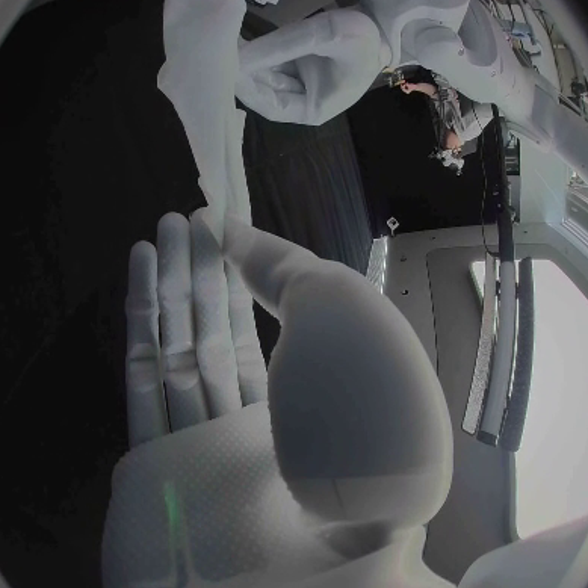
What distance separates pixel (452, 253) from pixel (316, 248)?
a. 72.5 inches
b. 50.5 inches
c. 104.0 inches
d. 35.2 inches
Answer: a
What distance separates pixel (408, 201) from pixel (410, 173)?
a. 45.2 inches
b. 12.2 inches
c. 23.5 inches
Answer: b
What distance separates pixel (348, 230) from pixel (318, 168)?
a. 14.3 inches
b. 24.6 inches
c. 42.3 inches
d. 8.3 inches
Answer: b
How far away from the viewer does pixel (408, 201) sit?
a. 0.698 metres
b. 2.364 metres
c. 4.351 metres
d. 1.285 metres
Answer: b
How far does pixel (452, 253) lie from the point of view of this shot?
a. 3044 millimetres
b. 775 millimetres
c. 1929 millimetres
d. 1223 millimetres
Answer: c
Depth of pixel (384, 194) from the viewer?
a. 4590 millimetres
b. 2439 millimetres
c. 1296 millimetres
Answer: b
